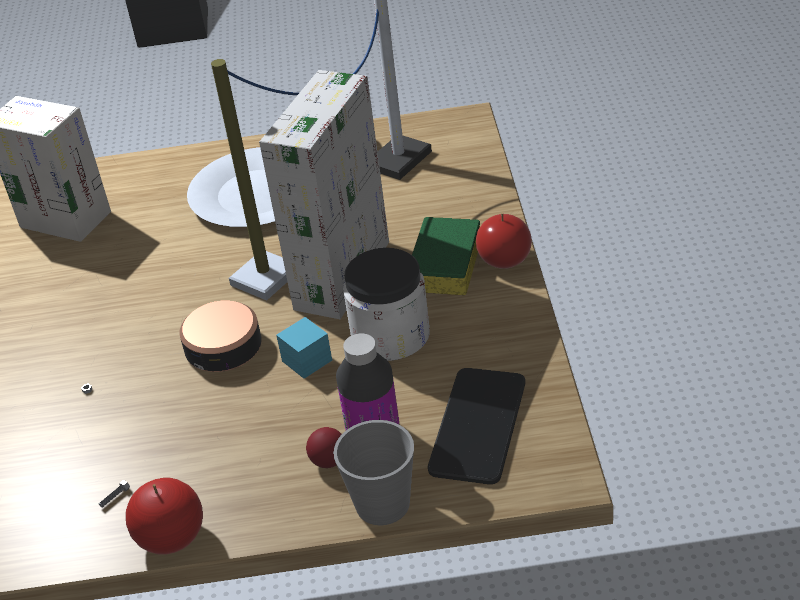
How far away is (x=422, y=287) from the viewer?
130.2cm

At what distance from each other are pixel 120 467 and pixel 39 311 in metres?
0.289

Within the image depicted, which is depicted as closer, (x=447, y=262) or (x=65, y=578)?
(x=65, y=578)

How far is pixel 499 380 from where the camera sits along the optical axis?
1.282 metres

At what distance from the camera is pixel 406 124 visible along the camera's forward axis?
5.517 feet

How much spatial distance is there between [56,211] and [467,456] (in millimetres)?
638

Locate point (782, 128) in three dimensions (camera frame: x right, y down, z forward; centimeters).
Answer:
(86.9, -39.0, 284.9)

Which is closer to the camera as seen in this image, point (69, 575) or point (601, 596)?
point (69, 575)

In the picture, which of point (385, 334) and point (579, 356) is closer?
point (385, 334)

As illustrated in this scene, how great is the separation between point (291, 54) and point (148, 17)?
40.9 cm

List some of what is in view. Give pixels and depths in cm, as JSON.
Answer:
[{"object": "bolt", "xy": [117, 491], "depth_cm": 122.0}, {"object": "box", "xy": [325, 188], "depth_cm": 129.3}]

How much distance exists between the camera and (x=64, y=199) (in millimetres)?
1510

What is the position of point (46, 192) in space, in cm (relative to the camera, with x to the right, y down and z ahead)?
(-42.7, -13.0, 151.6)

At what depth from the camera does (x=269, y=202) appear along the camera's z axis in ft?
5.146

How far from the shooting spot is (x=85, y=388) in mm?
1345

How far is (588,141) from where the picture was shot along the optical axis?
113.63 inches

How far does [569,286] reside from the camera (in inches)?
98.61

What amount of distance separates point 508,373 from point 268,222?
394 millimetres
